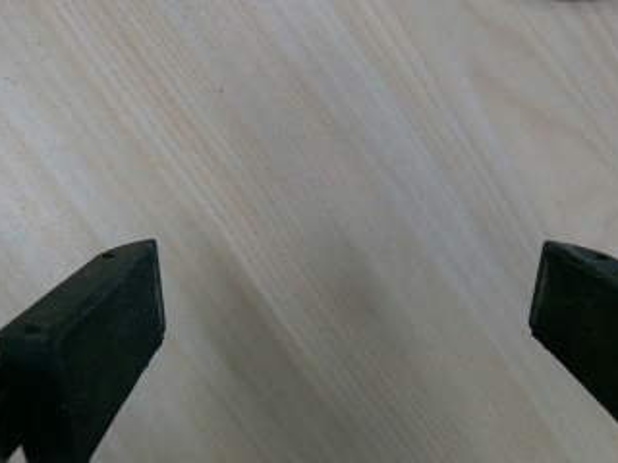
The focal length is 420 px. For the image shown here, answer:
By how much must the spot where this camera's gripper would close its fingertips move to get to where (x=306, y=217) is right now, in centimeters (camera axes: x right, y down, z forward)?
(-1.0, -1.1, 2.2)

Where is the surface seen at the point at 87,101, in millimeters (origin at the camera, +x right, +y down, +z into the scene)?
(-65, -39, 124)

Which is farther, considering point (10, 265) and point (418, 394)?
point (418, 394)

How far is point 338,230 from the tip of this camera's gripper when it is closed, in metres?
0.02

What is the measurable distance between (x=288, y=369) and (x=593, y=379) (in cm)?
8.1

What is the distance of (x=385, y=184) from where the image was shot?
0.14m

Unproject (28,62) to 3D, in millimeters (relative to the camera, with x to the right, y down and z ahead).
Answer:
(-82, -49, 121)

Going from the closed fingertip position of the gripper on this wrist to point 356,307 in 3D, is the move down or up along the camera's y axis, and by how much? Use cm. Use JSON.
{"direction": "down", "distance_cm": 1.8}

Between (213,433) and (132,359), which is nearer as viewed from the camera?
(132,359)

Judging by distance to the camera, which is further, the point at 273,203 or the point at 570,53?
the point at 570,53

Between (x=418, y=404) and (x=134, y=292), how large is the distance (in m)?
0.10

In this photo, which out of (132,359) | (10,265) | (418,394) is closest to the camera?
(132,359)

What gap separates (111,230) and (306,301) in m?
0.06

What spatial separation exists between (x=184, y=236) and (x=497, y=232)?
105 mm

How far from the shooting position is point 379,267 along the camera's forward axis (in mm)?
138

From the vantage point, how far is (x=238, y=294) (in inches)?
5.08

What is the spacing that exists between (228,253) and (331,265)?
32 millimetres

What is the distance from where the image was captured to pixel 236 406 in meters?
0.13

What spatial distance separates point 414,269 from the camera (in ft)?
0.46

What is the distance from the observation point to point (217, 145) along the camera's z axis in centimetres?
13.0

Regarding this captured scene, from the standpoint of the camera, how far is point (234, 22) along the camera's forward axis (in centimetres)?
13.3

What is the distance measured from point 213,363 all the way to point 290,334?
0.081 ft

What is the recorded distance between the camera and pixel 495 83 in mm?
148

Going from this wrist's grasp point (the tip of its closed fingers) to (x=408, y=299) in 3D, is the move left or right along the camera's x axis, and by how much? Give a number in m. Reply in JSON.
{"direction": "right", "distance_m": 0.024}

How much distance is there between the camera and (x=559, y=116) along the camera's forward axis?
15.3cm

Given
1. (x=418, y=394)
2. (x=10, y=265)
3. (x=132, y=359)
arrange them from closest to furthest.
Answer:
(x=132, y=359), (x=10, y=265), (x=418, y=394)

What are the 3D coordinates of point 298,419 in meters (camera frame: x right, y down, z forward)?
(-0.003, 0.059, 0.131)
